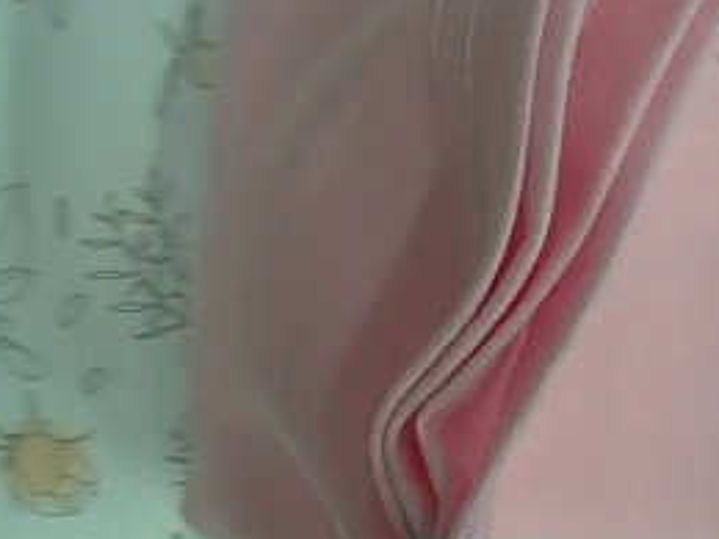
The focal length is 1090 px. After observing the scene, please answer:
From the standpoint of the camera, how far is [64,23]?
22.5 cm

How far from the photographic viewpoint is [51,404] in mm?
232

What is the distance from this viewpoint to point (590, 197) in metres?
0.148

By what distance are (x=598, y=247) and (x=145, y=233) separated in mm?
113

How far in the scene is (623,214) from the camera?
0.149m

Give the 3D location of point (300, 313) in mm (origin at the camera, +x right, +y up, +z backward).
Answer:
(-9, -7, -164)

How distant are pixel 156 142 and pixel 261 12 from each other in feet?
0.114

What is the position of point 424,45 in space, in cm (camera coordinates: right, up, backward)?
(1.0, 3.1, -15.9)

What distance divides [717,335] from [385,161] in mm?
133

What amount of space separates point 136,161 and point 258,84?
0.110 ft

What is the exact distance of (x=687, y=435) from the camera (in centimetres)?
26.1

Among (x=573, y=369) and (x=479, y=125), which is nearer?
(x=479, y=125)

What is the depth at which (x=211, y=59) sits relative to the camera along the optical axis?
0.760ft

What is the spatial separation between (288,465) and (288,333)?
0.020 metres

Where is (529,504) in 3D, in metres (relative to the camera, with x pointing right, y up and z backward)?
(0.041, -0.056, -0.254)

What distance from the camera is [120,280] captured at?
23.2 centimetres

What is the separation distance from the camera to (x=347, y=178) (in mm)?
165

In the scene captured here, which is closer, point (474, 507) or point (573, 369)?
point (474, 507)

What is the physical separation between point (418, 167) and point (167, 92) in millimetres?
89

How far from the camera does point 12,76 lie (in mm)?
224
